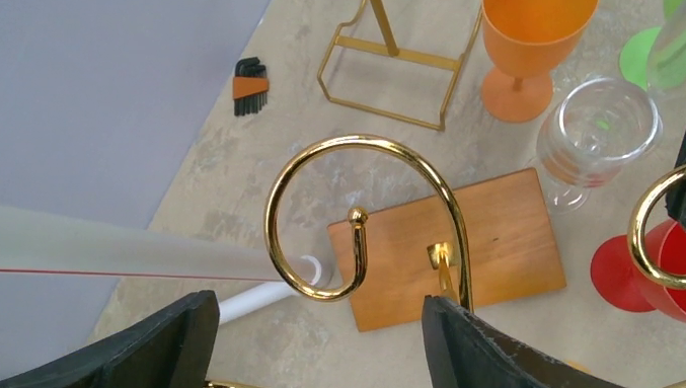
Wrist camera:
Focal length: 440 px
Q1. So how far away from us is the surface at (x=650, y=247) in this picture?
A1. 29.3 cm

Q2. Taking the surface at (x=149, y=357) as the closer one, how much farther is the surface at (x=259, y=232)?
A2. 43.5 cm

Q3. how far away is the surface at (x=650, y=247) from the surface at (x=490, y=165)
A3. 20.0 cm

Q4. Give me the range from the camera to the surface at (x=115, y=117).
A4. 47.8 cm

Q5. How far is the surface at (x=269, y=111) from me, looking through this camera?
A5. 56.6 cm

Q6. How far away does the surface at (x=529, y=253) sit from the point where this was shot?
A6. 42.7 cm

Q7. Distance between the surface at (x=259, y=232) and the surface at (x=269, y=111) please
A7. 15.7 cm

Q8. Could you estimate how far the surface at (x=490, y=165) is from the camera?
A8. 47.5 cm

